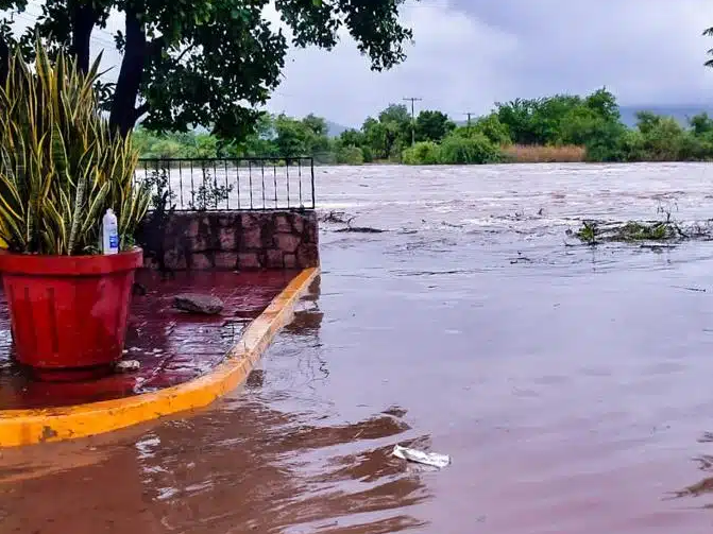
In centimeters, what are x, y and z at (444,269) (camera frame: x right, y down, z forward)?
(114, 3, 1207)

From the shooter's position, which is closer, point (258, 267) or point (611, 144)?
point (258, 267)

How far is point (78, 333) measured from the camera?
5.72m

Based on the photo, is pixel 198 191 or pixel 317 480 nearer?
pixel 317 480

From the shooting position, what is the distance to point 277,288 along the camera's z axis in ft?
31.3

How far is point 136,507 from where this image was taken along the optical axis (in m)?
3.94

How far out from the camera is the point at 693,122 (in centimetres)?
7096

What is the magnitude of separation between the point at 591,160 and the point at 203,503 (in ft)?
219

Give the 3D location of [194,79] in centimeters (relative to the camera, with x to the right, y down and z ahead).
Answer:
(-171, -200, 1007)

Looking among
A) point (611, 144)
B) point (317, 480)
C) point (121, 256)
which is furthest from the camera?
point (611, 144)

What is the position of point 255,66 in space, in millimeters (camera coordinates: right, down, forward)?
(-1061, -2117, 9962)

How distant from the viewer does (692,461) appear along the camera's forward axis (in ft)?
13.9

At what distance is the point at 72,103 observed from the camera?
5.95 metres

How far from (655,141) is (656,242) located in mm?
56950

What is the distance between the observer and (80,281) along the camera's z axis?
5620 millimetres

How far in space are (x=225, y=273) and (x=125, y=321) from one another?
15.7ft

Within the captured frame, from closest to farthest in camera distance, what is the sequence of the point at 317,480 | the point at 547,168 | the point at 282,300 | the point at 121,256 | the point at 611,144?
the point at 317,480 < the point at 121,256 < the point at 282,300 < the point at 547,168 < the point at 611,144

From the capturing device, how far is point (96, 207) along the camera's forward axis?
5.82 m

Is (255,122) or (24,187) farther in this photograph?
(255,122)

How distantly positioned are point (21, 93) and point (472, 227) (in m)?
14.4

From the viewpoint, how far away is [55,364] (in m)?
5.76

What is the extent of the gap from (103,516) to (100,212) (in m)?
2.52

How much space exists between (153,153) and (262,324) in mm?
16358
